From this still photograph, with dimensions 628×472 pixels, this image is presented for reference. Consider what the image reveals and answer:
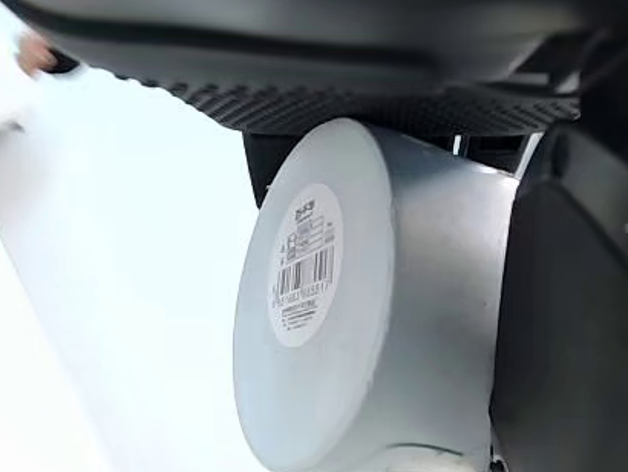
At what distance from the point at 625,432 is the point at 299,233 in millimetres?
62

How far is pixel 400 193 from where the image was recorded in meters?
0.069

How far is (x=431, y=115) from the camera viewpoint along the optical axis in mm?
75

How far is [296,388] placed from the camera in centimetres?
7.9

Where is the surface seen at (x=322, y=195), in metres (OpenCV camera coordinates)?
(0.002, -0.007, 0.085)

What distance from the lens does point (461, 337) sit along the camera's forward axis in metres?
0.062

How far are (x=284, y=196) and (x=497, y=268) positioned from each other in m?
0.050

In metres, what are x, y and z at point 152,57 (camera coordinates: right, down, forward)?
(-0.017, -0.020, 0.056)

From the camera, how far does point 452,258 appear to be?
0.215 ft

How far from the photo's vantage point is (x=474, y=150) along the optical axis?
10.6 cm

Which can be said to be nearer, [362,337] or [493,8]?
[493,8]

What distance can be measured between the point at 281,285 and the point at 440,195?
38 mm

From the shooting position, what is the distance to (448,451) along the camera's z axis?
64 mm

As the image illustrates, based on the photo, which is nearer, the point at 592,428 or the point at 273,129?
the point at 592,428

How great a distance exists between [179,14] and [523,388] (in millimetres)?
58

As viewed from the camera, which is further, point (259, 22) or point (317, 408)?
point (317, 408)

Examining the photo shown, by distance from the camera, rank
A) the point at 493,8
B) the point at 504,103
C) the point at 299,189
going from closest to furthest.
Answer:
the point at 493,8 < the point at 504,103 < the point at 299,189

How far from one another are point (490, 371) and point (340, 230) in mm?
33

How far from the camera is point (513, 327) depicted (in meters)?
0.058

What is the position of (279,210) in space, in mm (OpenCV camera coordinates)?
(-7, -5, 101)

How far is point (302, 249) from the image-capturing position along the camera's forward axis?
0.288 ft

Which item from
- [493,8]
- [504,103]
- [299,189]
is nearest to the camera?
[493,8]

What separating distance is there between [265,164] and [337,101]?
42 mm
